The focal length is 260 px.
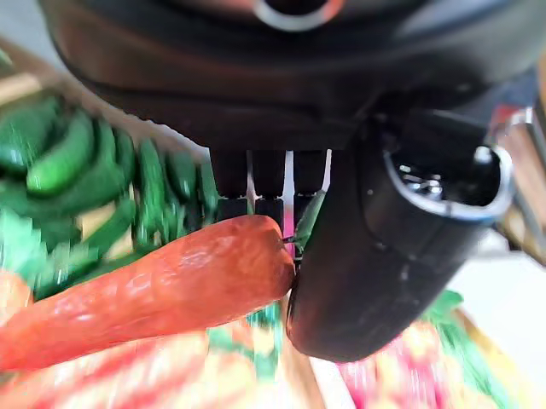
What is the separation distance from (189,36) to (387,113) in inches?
1.55

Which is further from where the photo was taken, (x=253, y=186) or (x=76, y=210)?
(x=76, y=210)

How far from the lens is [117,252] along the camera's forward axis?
273 millimetres

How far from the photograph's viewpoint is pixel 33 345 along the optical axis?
9.4cm

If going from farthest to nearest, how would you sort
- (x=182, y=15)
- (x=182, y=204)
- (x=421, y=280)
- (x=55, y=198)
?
(x=182, y=204) → (x=55, y=198) → (x=421, y=280) → (x=182, y=15)

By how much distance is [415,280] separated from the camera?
0.201 feet

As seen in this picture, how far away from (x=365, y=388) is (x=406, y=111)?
321mm

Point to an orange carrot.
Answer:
(153, 297)

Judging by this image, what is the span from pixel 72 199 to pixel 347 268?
12.64 inches

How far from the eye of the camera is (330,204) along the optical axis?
0.213ft

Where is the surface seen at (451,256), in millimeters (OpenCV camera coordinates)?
(36, 9, 57)

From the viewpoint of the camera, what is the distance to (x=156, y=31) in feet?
0.138

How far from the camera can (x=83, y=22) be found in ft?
0.137

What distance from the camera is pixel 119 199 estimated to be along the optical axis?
329 mm

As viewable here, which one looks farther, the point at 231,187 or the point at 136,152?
the point at 136,152

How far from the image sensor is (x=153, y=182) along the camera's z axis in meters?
0.374

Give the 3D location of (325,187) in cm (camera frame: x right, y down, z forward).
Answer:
(2.0, -1.5, 13.2)

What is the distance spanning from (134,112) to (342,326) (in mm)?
79
